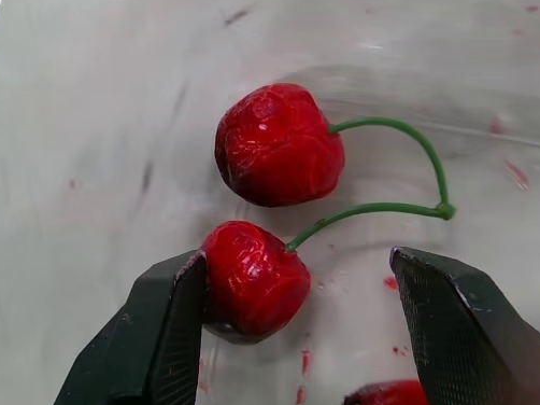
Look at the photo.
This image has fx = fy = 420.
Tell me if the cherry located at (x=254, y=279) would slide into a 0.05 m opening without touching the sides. Yes.
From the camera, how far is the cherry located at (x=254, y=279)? About 0.100 m.
